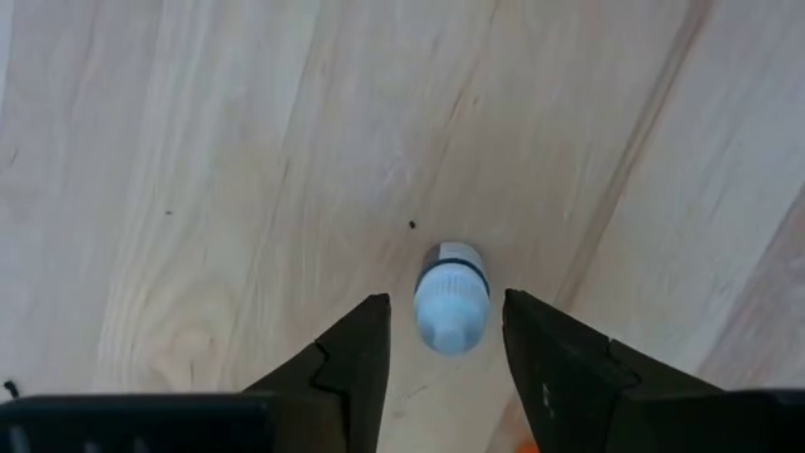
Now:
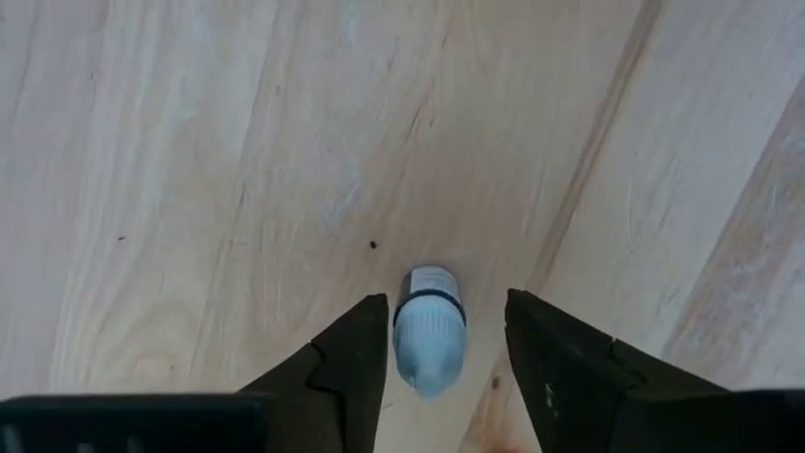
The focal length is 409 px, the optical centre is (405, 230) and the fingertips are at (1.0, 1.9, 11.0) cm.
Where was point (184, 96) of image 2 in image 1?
[233, 72]
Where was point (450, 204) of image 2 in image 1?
[491, 186]
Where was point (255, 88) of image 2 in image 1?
[302, 67]
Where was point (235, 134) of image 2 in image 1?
[280, 111]
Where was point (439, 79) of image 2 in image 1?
[484, 58]
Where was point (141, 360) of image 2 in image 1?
[182, 334]
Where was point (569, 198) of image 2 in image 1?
[614, 183]
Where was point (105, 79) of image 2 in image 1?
[159, 57]
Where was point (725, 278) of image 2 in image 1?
[783, 271]
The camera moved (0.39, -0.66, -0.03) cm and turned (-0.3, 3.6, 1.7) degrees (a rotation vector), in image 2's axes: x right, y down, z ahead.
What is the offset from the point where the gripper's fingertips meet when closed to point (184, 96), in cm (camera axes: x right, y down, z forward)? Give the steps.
Match in image 1: (233, 72)
Lens distortion: small
Without the rotation = (233, 72) rotated by (0.3, -3.6, -1.7) degrees = (197, 71)
Disparity in y = 71 - 96 = -25 px
Pixels from centre = 71 - 230 = -159 px
Depth = (focal length × move down - pixels from centre × move ahead) / disparity = (409 × (-0.66) - (-159) × (-0.03)) / (-25) = (-269.94 - 4.77) / (-25) = -274.71 / (-25) = 11.0 cm
Right of the camera = (x - centre x) × depth / focal length = (184 - 405) × 11.0 / 409 = -5.9 cm
Down from the camera = (y - centre y) × depth / focal length = (96 - 230) × 11.0 / 409 = -3.6 cm
From the fingertips = (right, down, depth) - fingertips = (-5.9, -3.6, 11.0) - (1.0, 1.9, 11.0) = (-6.9, -5.5, 0.0) cm
Between the fingers? no
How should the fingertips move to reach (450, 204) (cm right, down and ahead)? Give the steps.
Match in image 1: (491, 186)
Lens distortion: small
Without the rotation = (491, 186) rotated by (0.3, -3.6, -1.7) degrees = (463, 182)
Disparity in y = 182 - 204 = -22 px
Pixels from centre = 182 - 230 = -48 px
Depth = (focal length × move down - pixels from centre × move ahead) / disparity = (409 × (-0.66) - (-48) × (-0.03)) / (-22) = (-269.94 - 1.44) / (-22) = -271.38 / (-22) = 12.3 cm
Right of the camera = (x - centre x) × depth / focal length = (450 - 405) × 12.3 / 409 = 1.4 cm
Down from the camera = (y - centre y) × depth / focal length = (204 - 230) × 12.3 / 409 = -0.8 cm
From the fingertips = (right, down, depth) - fingertips = (1.4, -0.8, 12.3) - (1.0, 1.9, 11.0) = (0.4, -2.7, 1.3) cm
Between the fingers? no
